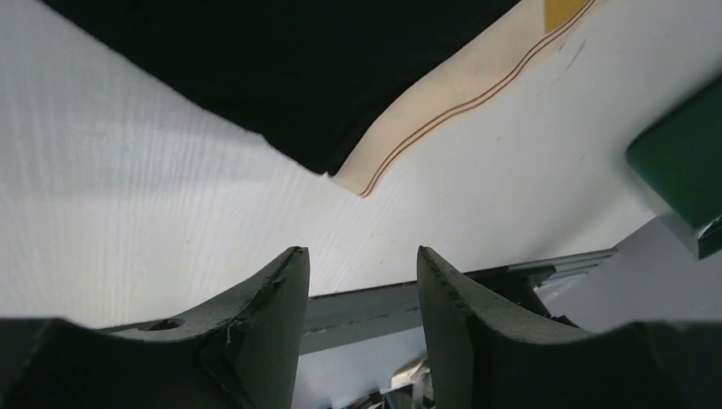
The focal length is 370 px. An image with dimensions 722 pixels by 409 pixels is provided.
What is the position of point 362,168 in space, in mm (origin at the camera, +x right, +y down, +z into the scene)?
(0, -22, 202)

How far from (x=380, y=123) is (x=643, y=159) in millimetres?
260

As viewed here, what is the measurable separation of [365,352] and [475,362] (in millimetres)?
485

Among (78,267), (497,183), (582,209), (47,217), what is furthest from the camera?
(582,209)

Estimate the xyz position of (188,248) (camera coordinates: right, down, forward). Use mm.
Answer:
(-94, 22, 199)

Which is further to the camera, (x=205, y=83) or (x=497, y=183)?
(x=497, y=183)

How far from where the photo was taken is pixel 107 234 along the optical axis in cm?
16.9

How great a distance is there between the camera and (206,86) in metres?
0.130

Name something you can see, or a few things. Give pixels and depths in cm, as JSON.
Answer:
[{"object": "underwear", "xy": [281, 68], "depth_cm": 13.8}]

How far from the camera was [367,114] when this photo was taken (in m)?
0.171

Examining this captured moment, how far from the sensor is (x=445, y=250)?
1.118 ft

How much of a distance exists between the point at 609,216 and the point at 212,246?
476mm

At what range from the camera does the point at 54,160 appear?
132mm

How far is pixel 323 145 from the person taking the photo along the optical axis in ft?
0.567

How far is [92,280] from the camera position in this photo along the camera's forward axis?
18.9 centimetres

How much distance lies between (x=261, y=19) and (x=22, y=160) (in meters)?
0.097

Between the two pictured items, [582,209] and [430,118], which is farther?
[582,209]

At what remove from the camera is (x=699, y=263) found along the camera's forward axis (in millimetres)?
577
